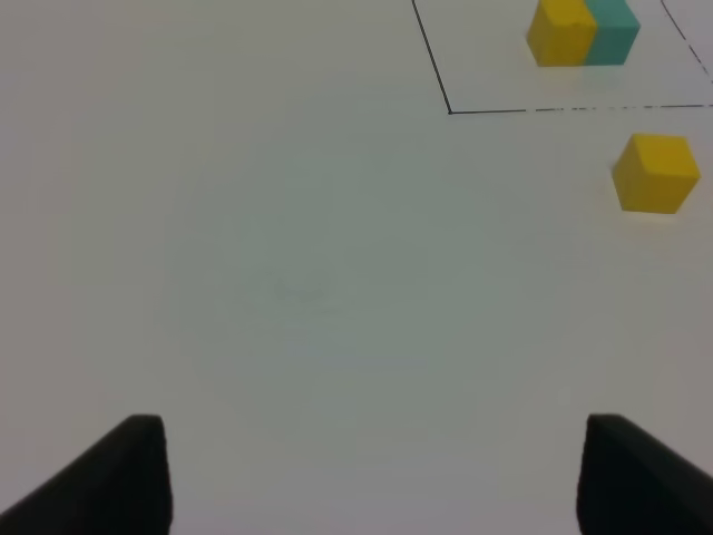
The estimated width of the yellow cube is 6 cm.
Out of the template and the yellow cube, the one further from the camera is the template.
